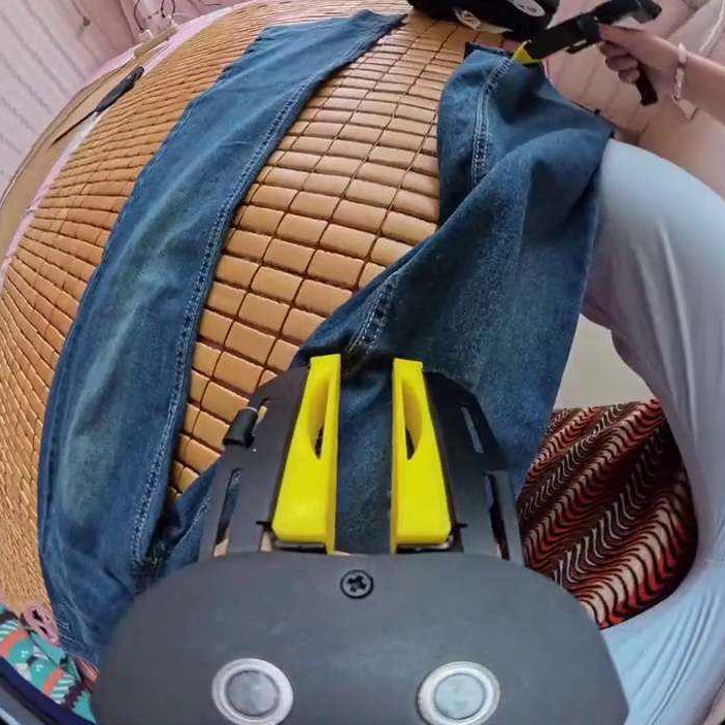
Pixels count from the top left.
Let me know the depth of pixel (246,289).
25 cm
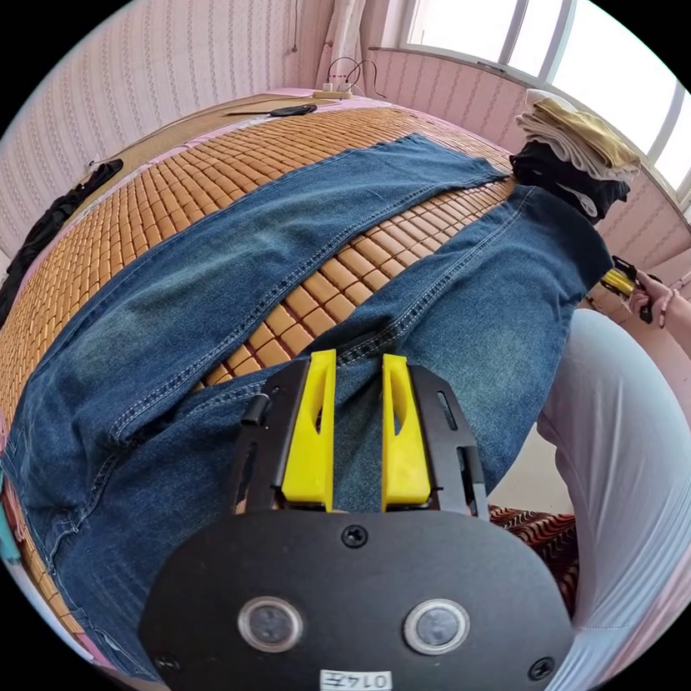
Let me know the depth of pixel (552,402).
28 cm
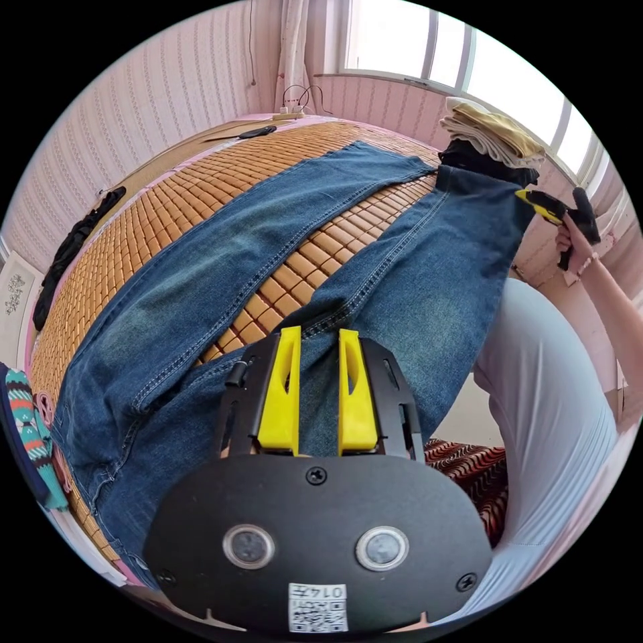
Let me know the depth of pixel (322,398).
17 cm
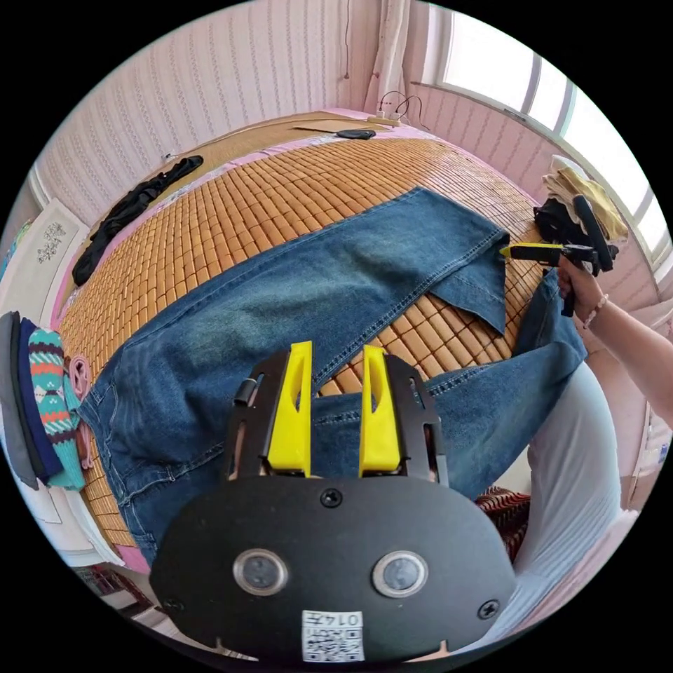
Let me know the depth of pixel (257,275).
29 cm
